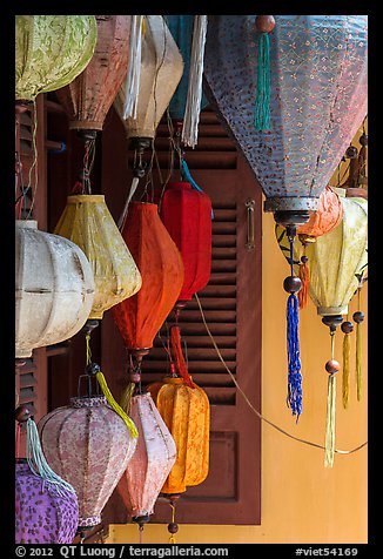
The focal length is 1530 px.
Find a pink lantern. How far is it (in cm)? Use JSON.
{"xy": [147, 459], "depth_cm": 345.9}
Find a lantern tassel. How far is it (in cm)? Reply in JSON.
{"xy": [195, 82], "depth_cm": 299.1}
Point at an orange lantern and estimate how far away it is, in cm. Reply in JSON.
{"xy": [154, 280], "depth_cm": 345.5}
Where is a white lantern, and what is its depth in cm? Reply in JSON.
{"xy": [48, 288], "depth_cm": 285.8}
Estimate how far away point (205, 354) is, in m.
4.32
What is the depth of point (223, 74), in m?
3.19
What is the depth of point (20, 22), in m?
2.69
